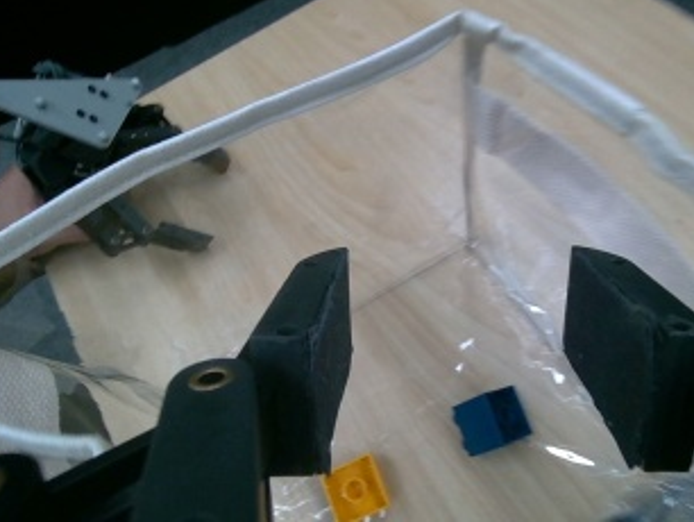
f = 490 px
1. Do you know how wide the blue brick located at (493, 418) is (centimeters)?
~4.0 centimeters
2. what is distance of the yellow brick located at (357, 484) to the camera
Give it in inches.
~11.3 inches
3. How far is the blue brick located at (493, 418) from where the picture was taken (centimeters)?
~28.6 centimeters
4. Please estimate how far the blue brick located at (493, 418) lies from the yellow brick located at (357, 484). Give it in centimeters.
~8.8 centimeters
